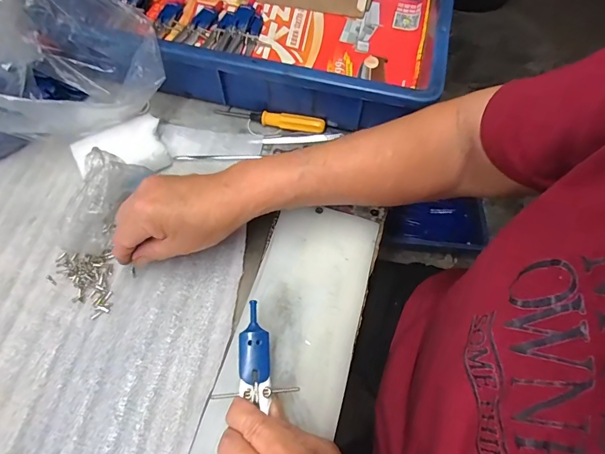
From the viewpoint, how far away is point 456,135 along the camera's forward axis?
0.930ft

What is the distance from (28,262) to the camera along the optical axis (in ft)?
1.107

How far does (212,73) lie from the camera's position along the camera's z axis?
38.6cm

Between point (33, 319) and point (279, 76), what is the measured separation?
0.967ft

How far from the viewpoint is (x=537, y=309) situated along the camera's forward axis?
0.196 m

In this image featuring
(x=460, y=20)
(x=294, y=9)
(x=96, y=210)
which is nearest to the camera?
(x=96, y=210)

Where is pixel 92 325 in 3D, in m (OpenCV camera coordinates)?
(-0.168, 0.079, 0.312)

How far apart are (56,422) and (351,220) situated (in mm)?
278

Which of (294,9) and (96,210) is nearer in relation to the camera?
(96,210)

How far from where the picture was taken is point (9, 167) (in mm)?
379

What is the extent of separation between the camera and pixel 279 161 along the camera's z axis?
0.989ft

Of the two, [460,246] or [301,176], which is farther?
[460,246]

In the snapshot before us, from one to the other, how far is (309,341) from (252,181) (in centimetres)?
13.2

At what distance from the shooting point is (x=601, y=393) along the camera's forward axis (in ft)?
0.526

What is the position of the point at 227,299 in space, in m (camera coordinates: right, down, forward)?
(-0.063, 0.060, 0.323)

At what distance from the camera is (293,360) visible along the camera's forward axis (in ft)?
0.980

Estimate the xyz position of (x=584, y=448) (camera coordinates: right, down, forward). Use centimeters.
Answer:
(11.4, 9.0, 15.7)

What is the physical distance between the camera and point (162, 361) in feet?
0.984

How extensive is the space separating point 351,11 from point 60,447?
0.557 m

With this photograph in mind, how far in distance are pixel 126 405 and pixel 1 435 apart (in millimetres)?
84

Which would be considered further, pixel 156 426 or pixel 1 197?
pixel 1 197

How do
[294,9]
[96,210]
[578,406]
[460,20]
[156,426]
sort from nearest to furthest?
1. [578,406]
2. [156,426]
3. [96,210]
4. [294,9]
5. [460,20]

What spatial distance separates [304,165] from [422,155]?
88mm
